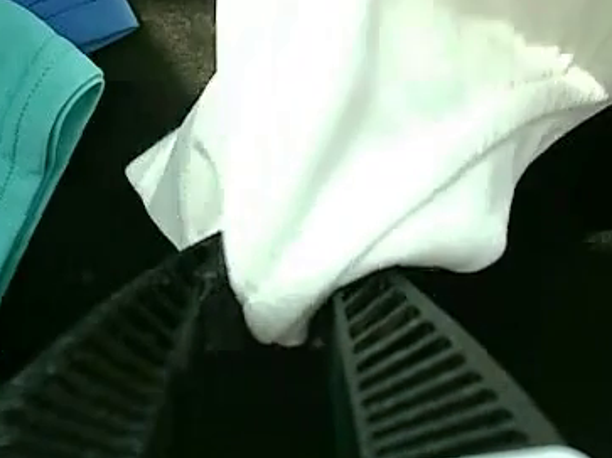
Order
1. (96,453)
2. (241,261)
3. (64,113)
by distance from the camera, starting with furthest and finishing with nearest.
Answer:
(64,113) → (241,261) → (96,453)

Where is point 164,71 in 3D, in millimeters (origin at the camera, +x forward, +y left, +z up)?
(261, 49, 54)

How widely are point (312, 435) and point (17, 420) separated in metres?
0.211

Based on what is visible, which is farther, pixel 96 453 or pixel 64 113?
pixel 64 113

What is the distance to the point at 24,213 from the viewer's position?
0.260 meters

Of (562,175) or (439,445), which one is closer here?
(439,445)

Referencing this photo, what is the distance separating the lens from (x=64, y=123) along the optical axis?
0.248 meters

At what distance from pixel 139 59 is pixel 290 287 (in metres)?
0.164

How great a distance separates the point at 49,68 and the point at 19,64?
0.010m

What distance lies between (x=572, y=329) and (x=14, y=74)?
209 mm

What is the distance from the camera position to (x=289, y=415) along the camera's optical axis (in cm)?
29.2

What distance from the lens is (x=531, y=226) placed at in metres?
0.269

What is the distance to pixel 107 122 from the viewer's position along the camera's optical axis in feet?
0.874

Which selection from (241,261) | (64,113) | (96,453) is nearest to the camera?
(96,453)

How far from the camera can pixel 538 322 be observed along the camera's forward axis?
0.911 ft

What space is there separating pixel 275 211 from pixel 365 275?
1.8 cm

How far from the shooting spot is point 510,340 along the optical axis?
0.280 metres

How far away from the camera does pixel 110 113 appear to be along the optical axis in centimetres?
26.6

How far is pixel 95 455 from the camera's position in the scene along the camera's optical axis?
3.53 inches

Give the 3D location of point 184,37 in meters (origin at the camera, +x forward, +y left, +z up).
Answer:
(0.258, 0.042, 0.066)

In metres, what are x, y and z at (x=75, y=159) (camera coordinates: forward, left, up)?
(0.271, 0.082, 0.025)

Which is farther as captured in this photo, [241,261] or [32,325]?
[32,325]

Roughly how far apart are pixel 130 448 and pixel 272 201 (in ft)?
0.158
